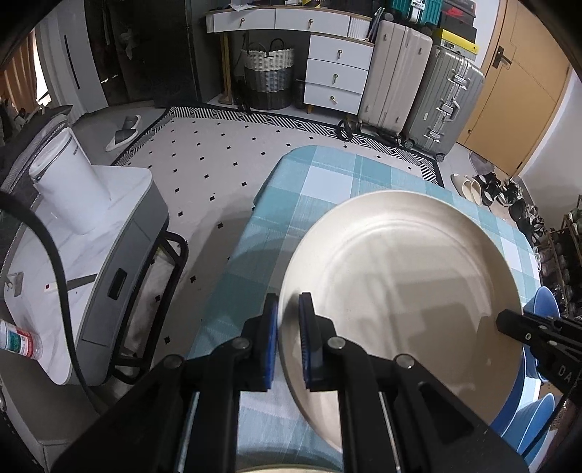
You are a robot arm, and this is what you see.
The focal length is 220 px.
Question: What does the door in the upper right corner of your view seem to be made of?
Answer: It seems to be made of wood.

Question: Estimate the true distance between the basket @ <269, 73> and the large cream plate @ <400, 287>.
Answer: Somewhere around 140cm.

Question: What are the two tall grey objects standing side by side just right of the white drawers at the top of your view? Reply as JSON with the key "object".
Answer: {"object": "suitcases"}

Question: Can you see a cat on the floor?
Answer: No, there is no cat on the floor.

